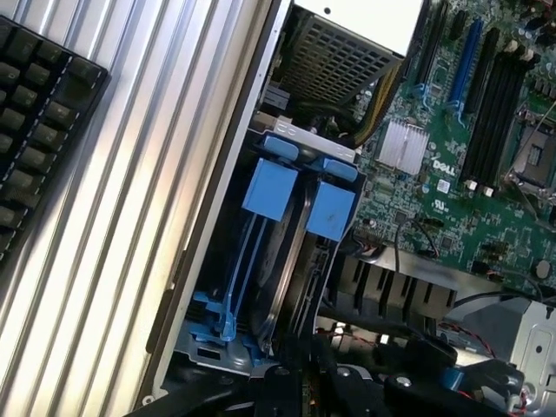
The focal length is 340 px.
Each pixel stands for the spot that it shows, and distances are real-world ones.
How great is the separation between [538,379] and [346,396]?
27.4 cm

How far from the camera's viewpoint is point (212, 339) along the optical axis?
18.3 centimetres

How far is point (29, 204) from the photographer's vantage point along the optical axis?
0.262 metres

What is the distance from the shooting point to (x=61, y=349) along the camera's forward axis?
0.296 meters

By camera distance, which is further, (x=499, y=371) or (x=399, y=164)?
(x=399, y=164)

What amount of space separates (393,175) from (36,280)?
1.085 ft

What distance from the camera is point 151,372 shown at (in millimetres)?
142

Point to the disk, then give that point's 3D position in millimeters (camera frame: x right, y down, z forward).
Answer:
(290, 270), at (7, 30, 175)

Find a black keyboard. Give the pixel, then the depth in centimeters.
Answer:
[43, 130], 25.1 centimeters

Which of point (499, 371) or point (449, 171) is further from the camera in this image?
point (449, 171)

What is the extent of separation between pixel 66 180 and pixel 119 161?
46 millimetres

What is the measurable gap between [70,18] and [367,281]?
1.055 feet

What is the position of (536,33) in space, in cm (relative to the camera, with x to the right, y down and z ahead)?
(27.3, -18.9, 35.7)

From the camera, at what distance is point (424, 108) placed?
1.061 ft

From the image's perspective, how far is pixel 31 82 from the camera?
250mm

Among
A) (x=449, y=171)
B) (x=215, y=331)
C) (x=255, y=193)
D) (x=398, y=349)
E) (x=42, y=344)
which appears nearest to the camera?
(x=255, y=193)

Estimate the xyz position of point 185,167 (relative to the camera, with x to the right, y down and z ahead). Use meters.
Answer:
(-0.083, -0.041, 0.310)

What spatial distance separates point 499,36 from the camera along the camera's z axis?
1.101 feet

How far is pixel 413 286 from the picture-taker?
25.2 cm
